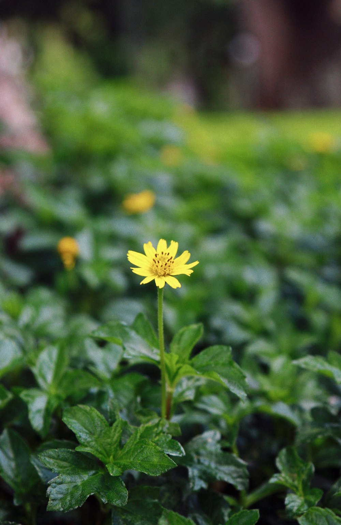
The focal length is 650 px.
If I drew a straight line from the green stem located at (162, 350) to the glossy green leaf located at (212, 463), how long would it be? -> 5.1 cm
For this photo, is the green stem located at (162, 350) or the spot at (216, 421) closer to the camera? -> the green stem located at (162, 350)
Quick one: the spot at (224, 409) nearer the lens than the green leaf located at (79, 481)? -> no
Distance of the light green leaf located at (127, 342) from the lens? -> 25.0 cm
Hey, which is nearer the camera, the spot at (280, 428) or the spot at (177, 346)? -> the spot at (177, 346)
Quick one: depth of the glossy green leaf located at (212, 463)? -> 25.1 cm
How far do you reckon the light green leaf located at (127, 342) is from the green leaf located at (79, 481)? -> 5.3 cm
